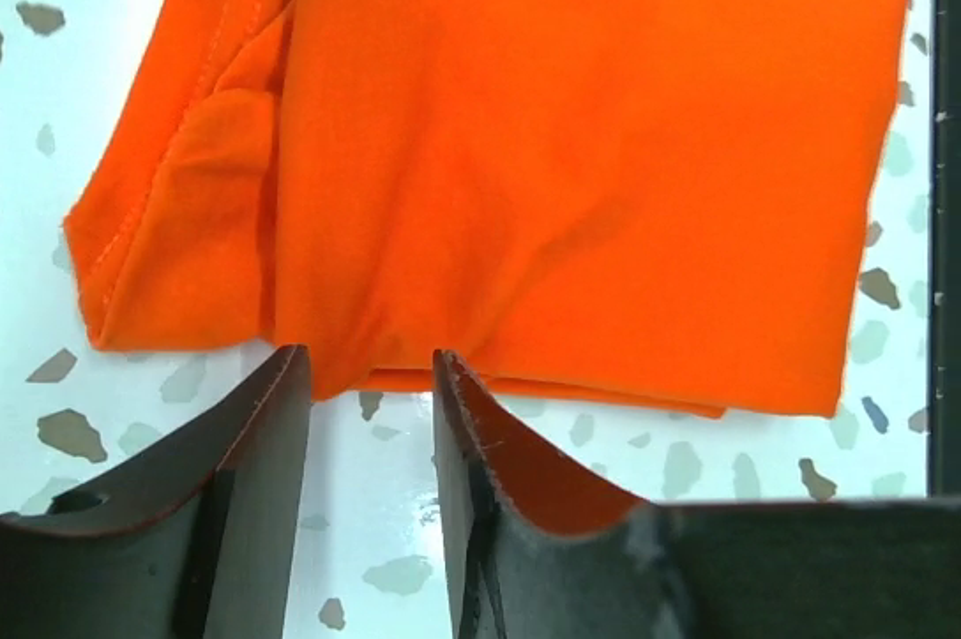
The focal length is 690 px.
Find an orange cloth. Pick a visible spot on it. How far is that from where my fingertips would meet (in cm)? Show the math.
Where the fingertips would meet: at (369, 363), depth ≈ 14.8 cm
Orange cloth: at (527, 97), depth ≈ 18.3 cm
Ahead = object depth − fingertip depth = 18.3 − 14.8 = 3.5 cm
Right of the fingertips ≈ 4.0 cm
Down from the fingertips ≈ -6.5 cm
Total distance = √(ahead² + right² + down²) = √(3.5² + 4.0² + (-6.5)²) = 8.4 cm
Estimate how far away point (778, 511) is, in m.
0.033
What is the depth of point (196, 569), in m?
0.070
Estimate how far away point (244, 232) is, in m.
0.187
